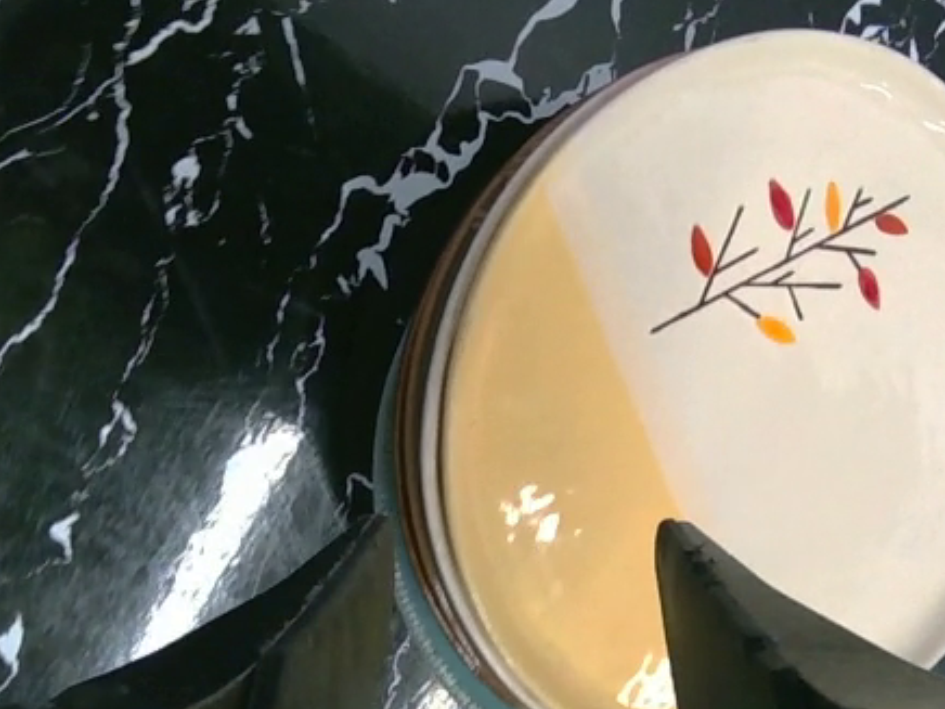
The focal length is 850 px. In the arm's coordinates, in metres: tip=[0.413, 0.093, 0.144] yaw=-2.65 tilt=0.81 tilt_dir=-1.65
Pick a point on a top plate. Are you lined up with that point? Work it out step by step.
Top plate: pixel (759, 315)
Spot straight below the gripper: (381, 451)
Error right in the picture ≈ 0.099 m
Error up in the picture ≈ 0.034 m
Picture right, in the arm's axes = (cos(yaw), sin(yaw)) = (cos(-2.65), sin(-2.65)) = (-0.882, -0.472)
Picture up, in the arm's axes = (-sin(yaw), cos(yaw)) = (0.472, -0.882)
Move = error right × picture right + error up × picture up = 0.099 × (-0.882, -0.472) + 0.034 × (0.472, -0.882) = (-0.071, -0.077) m
Target = tip + move = (0.413, 0.093) + (-0.071, -0.077) = (0.342, 0.016) m
Length of the move = √((-0.071)² + (-0.077)²) = 0.105 m
Lined up (within 0.02 m)? 0.105 ≥ 0.02, so no
